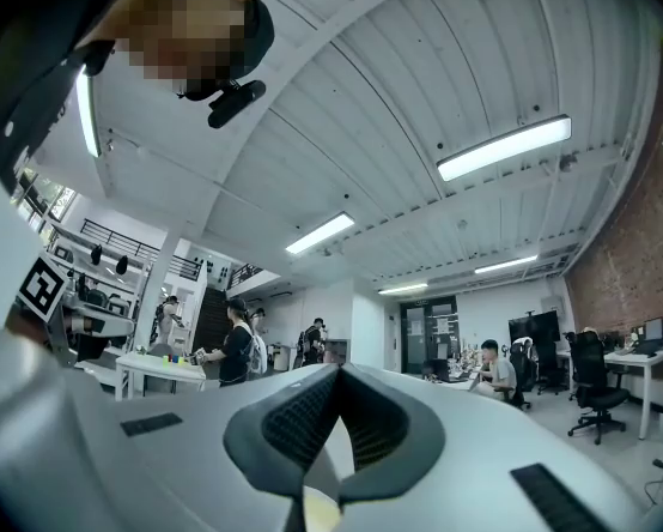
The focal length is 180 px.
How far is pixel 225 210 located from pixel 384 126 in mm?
2575

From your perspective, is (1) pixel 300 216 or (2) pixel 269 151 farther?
(1) pixel 300 216

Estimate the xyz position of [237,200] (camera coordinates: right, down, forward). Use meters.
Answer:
(-1.403, -0.976, 2.470)

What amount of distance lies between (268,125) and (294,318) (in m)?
4.855

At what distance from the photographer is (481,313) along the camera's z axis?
3818 millimetres

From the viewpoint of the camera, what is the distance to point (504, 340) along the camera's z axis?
10.490 feet

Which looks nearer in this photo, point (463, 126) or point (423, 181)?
point (463, 126)

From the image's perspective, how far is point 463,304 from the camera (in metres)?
4.202

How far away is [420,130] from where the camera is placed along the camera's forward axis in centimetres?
134.4

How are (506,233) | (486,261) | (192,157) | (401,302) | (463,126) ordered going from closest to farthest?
1. (463,126)
2. (192,157)
3. (506,233)
4. (486,261)
5. (401,302)

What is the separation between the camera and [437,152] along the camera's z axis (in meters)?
1.511

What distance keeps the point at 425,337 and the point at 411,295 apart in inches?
50.33

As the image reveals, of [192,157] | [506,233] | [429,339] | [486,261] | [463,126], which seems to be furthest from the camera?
[429,339]

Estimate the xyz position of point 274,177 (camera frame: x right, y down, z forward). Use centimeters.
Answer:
(-70.8, -108.8, 207.7)

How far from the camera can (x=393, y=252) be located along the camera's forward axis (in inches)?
136.28

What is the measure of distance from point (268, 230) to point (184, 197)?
1.515 metres

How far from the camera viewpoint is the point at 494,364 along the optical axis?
1622mm

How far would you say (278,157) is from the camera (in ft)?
5.932

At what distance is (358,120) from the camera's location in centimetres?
137.4

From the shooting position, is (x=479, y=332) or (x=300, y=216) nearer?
(x=300, y=216)

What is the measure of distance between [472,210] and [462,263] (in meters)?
1.779

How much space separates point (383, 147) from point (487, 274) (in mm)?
4193

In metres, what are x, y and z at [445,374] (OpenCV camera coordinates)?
(1.372, 1.308, 1.726)
